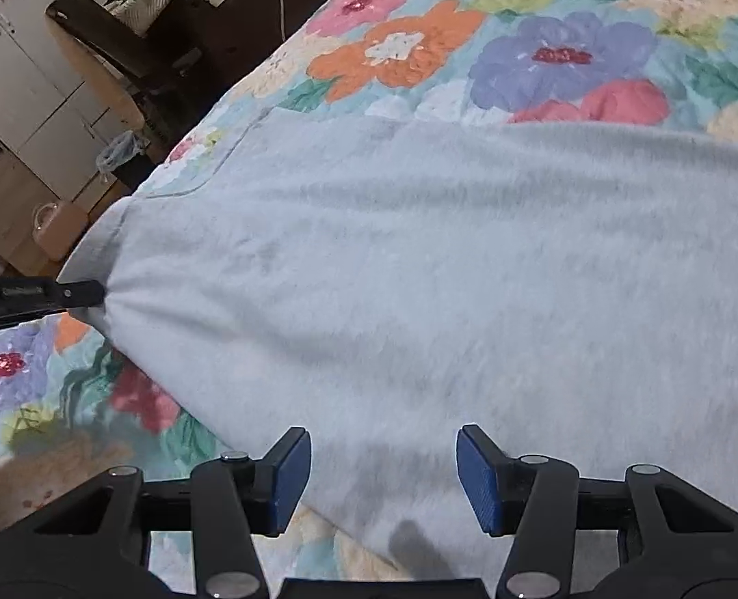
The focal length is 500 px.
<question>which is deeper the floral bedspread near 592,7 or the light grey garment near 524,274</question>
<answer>Farther: the floral bedspread</answer>
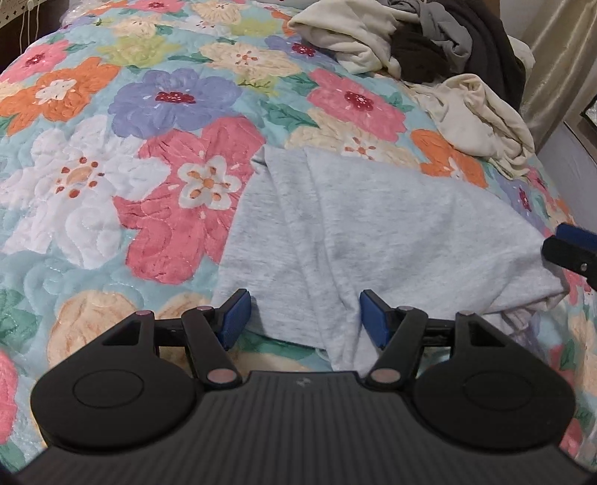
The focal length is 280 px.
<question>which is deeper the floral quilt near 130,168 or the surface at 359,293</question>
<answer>Farther: the floral quilt near 130,168</answer>
